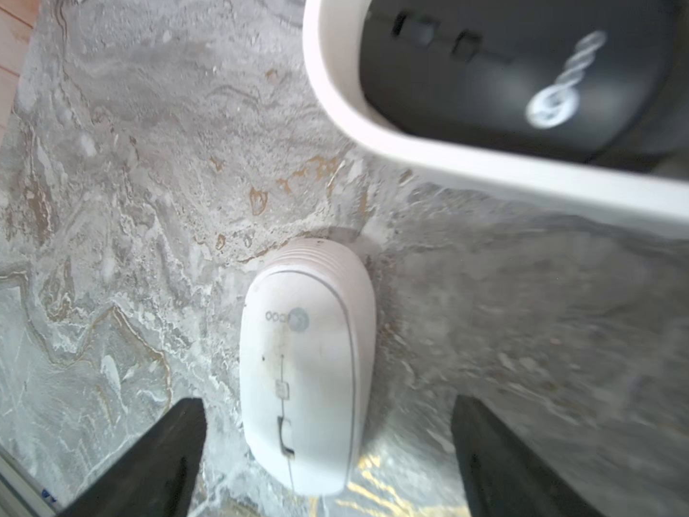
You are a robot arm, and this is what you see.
Question: The white mouse at x=302, y=325: left or right of the hand?
Answer: Left.

Question: Still short of the white mouse at x=302, y=325 after the jaws advance 7 cm straight ahead?
Answer: No.

